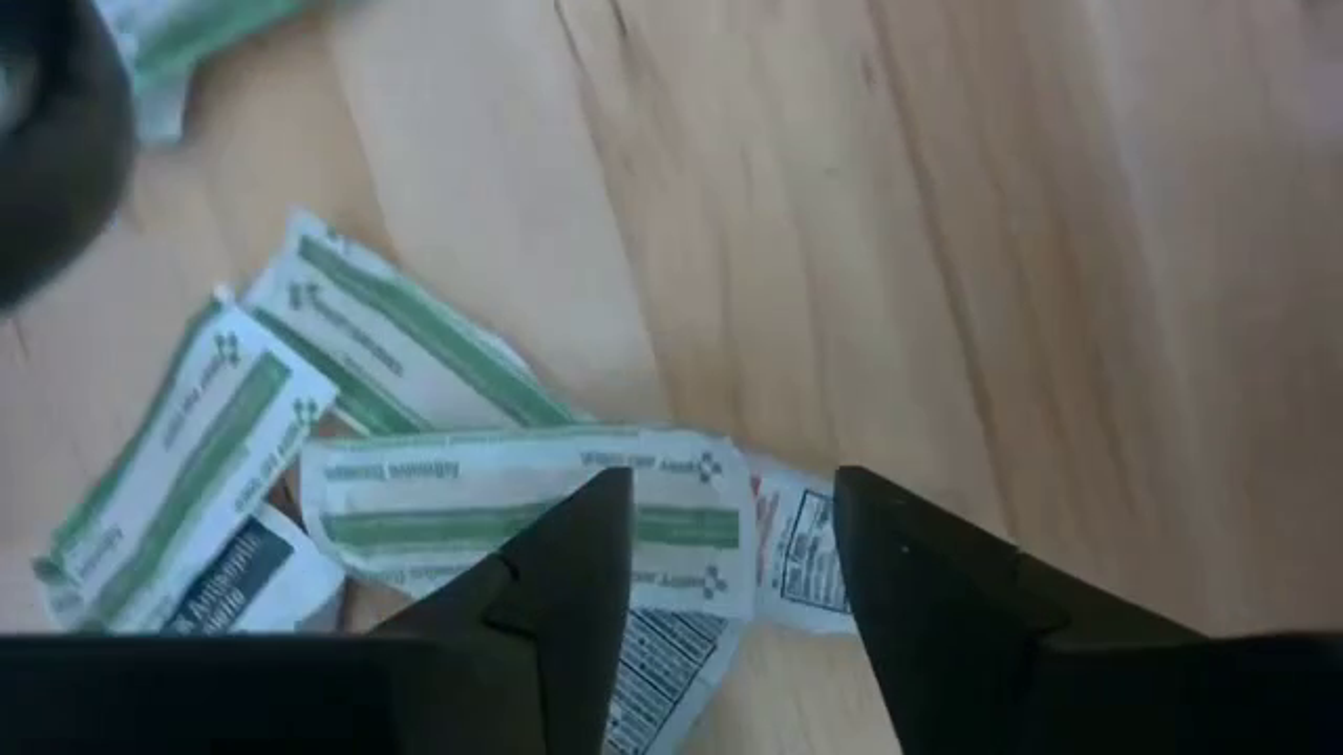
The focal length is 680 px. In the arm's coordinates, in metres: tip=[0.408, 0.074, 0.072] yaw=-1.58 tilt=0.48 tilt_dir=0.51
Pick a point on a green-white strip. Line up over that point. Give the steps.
Green-white strip: pixel (496, 380)
Going straight down, the gripper lands at: (748, 496)
Gap right in the picture ~ -0.047 m
Gap up in the picture ~ 0.021 m
Picture right, in the arm's axes = (cos(yaw), sin(yaw)) = (cos(-1.58), sin(-1.58)) = (-0.009, -1.000)
Picture up, in the arm's axes = (-sin(yaw), cos(yaw)) = (1.000, -0.009)
Move = gap right * picture right + gap up * picture up = -0.047 * (-0.009, -1.000) + 0.021 * (1.000, -0.009) = (0.021, 0.047) m
Target = tip + move = (0.408, 0.074) + (0.021, 0.047) = (0.429, 0.121) m
Distance to move = sqrt(0.021**2 + 0.047**2) = 0.051 m
Lined up to begin with (within 0.02 m)? 0.051 >= 0.02, so no
